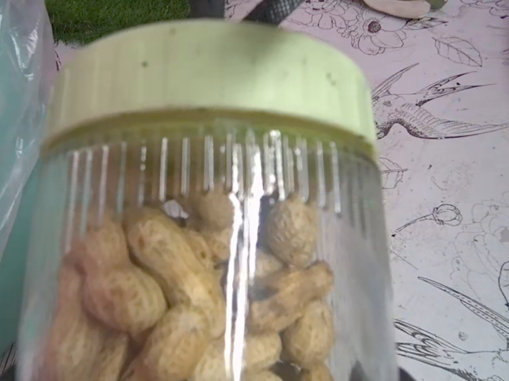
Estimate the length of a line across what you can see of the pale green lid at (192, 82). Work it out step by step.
Actual span ≈ 5.9 cm
Endpoints: (57, 80), (368, 85)
Span in the image = sqrt((368 - 57)^2 + (85 - 80)^2) = 311 px
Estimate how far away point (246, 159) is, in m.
0.06
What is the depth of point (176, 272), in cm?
6.3
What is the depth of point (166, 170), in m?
0.07
